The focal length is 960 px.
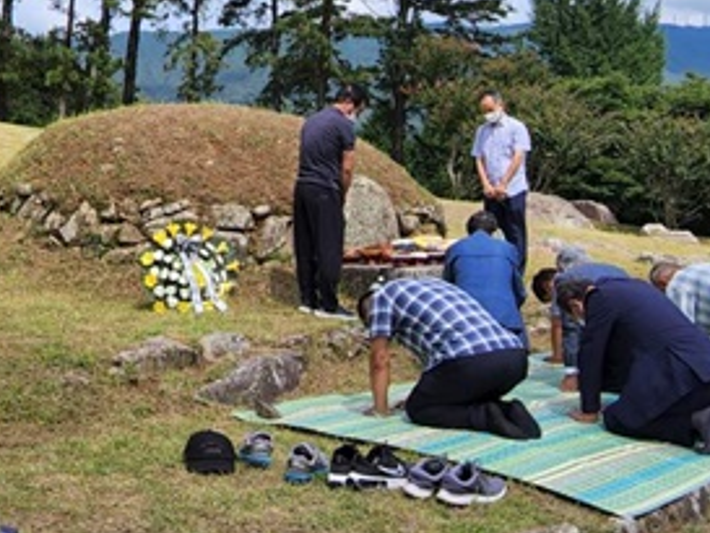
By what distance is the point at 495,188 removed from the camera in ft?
30.6

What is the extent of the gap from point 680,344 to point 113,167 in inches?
284

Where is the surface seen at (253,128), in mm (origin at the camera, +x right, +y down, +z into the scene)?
(-1279, -1734, 11945)

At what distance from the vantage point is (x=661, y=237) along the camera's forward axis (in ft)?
78.4

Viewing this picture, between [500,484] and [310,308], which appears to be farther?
[310,308]

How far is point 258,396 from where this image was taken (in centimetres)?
682

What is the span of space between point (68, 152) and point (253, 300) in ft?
10.7

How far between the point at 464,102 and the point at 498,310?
24.4 meters

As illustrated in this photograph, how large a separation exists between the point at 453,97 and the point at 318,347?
23684 mm

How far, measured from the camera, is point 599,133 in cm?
3172

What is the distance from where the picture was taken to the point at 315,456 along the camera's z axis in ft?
16.6

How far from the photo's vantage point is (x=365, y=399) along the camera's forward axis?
678 centimetres

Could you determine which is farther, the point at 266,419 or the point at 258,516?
the point at 266,419

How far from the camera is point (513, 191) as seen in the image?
933cm

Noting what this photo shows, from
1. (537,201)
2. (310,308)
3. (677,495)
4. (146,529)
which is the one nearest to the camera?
(146,529)

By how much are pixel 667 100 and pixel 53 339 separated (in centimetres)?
3213

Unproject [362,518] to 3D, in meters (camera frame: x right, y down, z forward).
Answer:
(0.03, 1.15, 4.42)

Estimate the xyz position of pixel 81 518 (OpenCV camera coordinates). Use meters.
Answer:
(-1.21, 1.11, 4.24)

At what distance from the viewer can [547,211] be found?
26.1 m

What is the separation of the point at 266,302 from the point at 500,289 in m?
3.43

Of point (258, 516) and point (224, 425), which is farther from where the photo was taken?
point (224, 425)

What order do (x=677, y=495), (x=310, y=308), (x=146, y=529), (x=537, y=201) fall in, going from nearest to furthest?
(x=146, y=529), (x=677, y=495), (x=310, y=308), (x=537, y=201)

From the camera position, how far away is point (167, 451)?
212 inches
